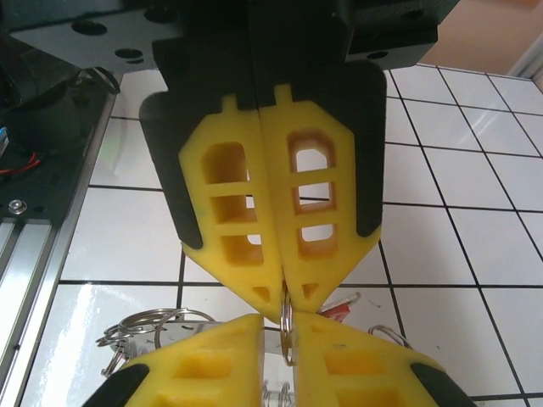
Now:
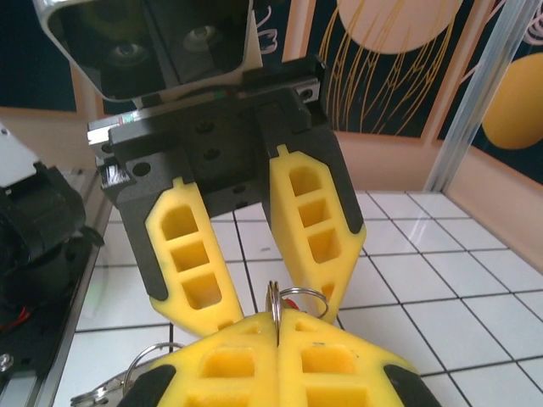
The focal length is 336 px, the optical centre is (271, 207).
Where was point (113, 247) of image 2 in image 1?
[132, 97]
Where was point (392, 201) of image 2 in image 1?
[466, 83]
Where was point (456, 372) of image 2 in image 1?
[488, 287]
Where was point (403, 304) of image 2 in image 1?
[448, 208]
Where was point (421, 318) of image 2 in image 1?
[464, 224]
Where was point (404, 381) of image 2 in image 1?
on the gripper
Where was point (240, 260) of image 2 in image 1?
hidden
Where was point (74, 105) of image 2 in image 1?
out of view
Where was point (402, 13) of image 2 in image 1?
out of view
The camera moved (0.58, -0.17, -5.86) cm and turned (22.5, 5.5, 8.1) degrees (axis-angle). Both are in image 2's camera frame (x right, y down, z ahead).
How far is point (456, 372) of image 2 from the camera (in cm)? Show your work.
In image 1: (488, 287)
Lens distortion: small
With the camera's turn undone = (488, 287) rotated by (-22.5, -5.5, -8.1) degrees = (496, 403)
Shift in x = 496 - 456 = 40 px
Pixels from centre = 496 - 271 = 225 px
Depth = (focal length * move right - pixels from centre * move ahead) / shift = (336 * 0.58 - 225 * (-5.86)) / 40 = (194.88 - (-1318.5)) / 40 = 1513.38 / 40 = 37.8 cm
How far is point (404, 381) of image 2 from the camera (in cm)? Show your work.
In image 1: it moves with the camera, so can't triangulate
Depth by eye ≈ 5.8 cm
